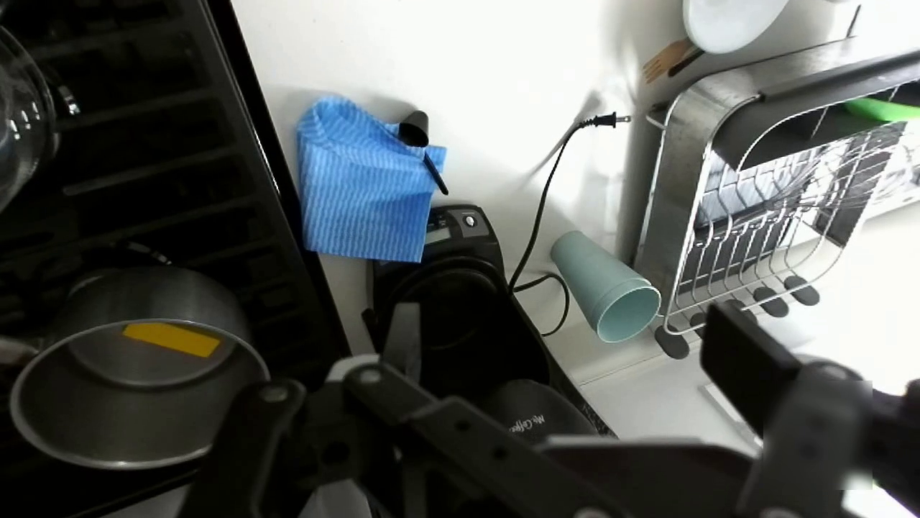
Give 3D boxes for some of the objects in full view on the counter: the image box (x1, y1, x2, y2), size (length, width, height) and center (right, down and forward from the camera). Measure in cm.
- blue striped cloth: [297, 96, 446, 262], [16.1, 14.2, 4.8], [-8.9, -7.4, 54.0] cm

